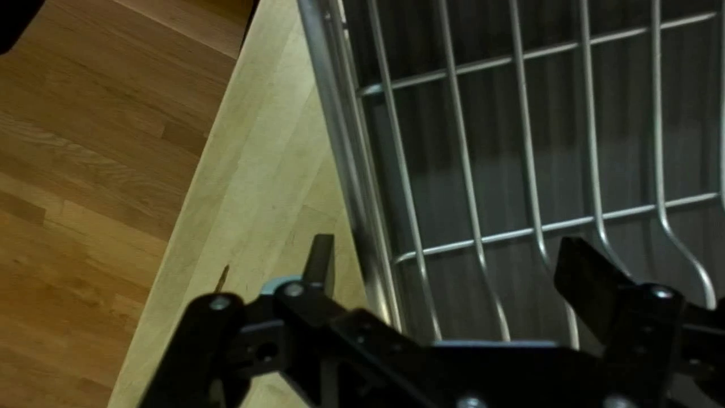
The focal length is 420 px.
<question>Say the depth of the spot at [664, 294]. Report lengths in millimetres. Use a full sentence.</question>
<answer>The estimated depth of the spot at [664, 294] from the camera is 113 millimetres.</answer>
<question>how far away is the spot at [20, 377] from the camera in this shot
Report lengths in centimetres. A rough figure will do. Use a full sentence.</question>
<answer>From the viewpoint of this photo, the spot at [20, 377] is 132 centimetres away.</answer>
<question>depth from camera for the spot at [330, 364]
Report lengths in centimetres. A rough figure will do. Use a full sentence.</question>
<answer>The camera sees the spot at [330, 364] at a depth of 10 centimetres.</answer>
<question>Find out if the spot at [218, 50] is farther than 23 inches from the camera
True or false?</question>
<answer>True</answer>
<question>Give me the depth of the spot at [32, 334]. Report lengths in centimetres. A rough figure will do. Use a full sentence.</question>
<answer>Along the camera's viewing axis, the spot at [32, 334] is 127 centimetres out.</answer>
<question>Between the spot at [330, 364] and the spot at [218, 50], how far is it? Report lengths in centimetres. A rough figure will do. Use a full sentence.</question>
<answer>The actual distance between the spot at [218, 50] and the spot at [330, 364] is close to 111 centimetres.</answer>
